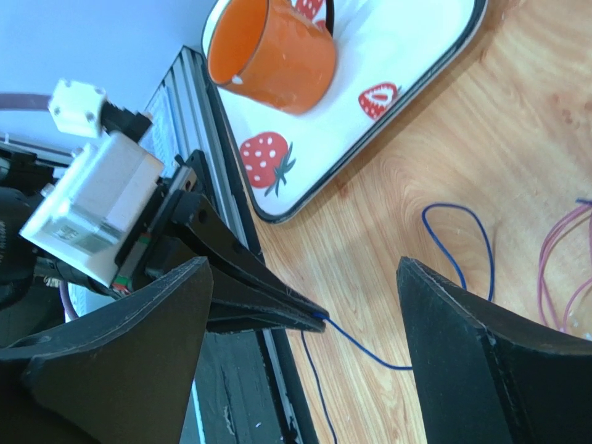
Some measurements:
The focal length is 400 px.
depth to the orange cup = 31.1cm
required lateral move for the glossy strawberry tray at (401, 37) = right
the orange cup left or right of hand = left
